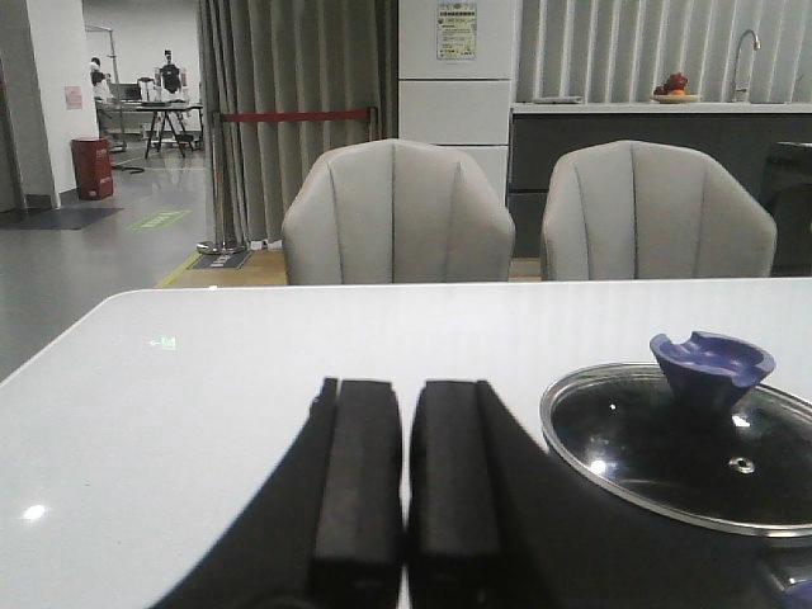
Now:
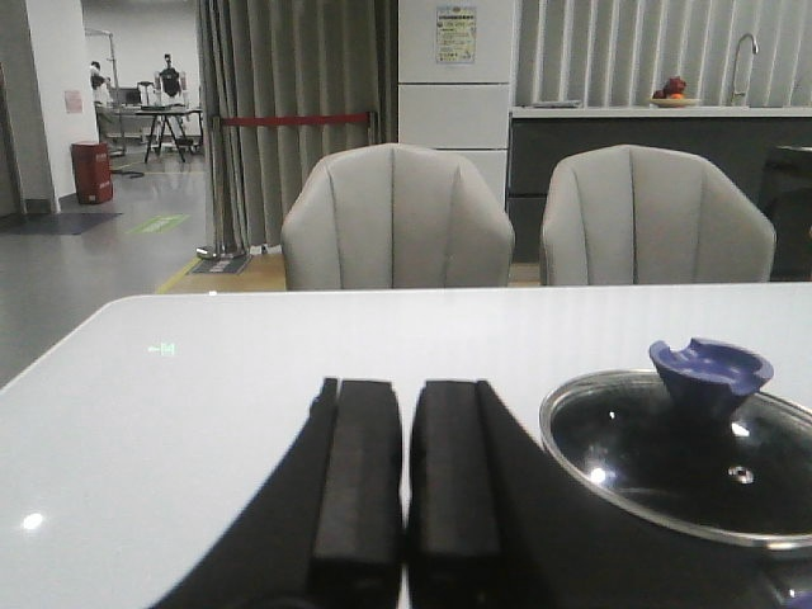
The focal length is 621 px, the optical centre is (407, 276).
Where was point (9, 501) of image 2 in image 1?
[10, 493]
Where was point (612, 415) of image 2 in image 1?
[613, 407]
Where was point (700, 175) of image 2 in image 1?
[702, 171]
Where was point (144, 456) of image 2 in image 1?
[145, 448]
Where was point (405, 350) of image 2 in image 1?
[406, 344]
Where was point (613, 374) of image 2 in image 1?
[614, 367]
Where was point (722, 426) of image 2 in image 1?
[723, 418]
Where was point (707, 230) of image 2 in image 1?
[708, 225]
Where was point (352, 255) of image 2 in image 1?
[352, 250]
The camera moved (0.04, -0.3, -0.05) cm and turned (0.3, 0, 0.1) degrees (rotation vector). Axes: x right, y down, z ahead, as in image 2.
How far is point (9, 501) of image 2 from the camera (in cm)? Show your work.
In image 1: (10, 493)
Lens distortion: small
With the camera's turn undone = (10, 493) rotated by (-0.3, 0, -0.1) degrees = (10, 497)
Disparity in y = 497 - 501 = -4 px, too small to triangulate
Depth by eye ≈ 43.3 cm
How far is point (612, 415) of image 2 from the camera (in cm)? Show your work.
In image 1: (613, 407)
Lens distortion: small
With the camera's turn undone = (613, 407) rotated by (-0.3, 0, -0.1) degrees = (613, 410)
Disparity in y = 410 - 415 = -5 px, too small to triangulate
Depth by eye ≈ 38.3 cm
